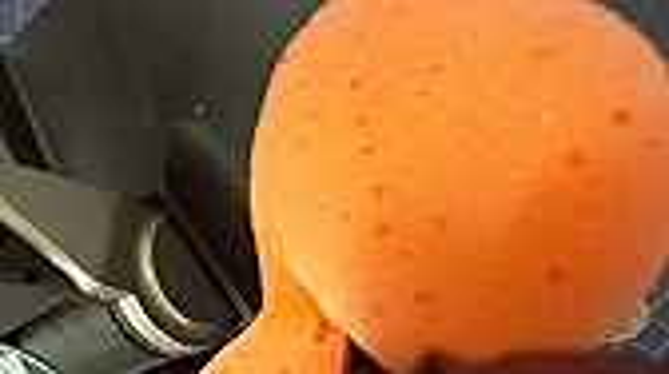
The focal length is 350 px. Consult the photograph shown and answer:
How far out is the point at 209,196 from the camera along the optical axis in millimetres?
278

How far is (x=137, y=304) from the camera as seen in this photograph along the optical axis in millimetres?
238

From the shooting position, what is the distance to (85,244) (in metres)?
0.227

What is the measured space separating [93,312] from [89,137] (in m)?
0.198

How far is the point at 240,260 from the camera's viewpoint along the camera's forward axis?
27.3 cm

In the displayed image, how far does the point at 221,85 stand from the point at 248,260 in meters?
0.139

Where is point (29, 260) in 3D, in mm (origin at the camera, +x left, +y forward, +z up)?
(180, 210, -43)

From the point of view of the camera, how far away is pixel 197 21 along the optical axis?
262 mm

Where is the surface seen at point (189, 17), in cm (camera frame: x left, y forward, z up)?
(10.3, 26.3, 13.1)

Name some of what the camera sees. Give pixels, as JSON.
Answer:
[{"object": "sponge", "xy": [447, 181]}]

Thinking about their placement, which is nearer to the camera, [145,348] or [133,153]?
[145,348]

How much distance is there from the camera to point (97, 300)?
0.234 meters

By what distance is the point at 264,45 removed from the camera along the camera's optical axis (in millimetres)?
253

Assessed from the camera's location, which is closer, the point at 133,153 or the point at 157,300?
the point at 157,300

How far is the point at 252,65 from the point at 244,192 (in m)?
0.097

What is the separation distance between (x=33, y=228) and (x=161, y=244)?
76 millimetres

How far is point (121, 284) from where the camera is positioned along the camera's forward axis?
232 mm
